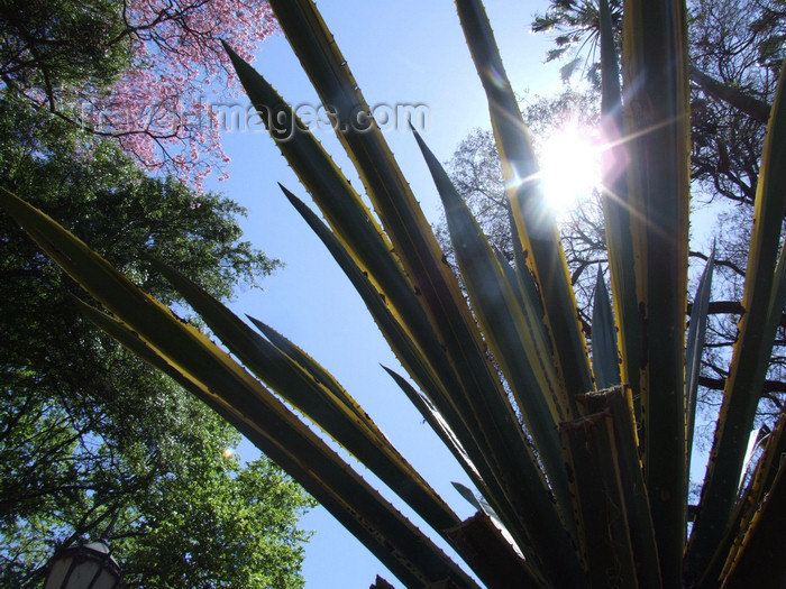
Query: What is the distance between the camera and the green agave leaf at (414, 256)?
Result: 106.8 centimetres.
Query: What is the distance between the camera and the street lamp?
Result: 271.8 centimetres.
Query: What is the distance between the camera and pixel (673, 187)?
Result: 101.1 centimetres.
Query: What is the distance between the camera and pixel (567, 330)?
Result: 108.8 centimetres.
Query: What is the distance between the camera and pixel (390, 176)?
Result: 107.9 centimetres.
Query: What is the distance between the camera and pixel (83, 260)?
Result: 106.8 centimetres.
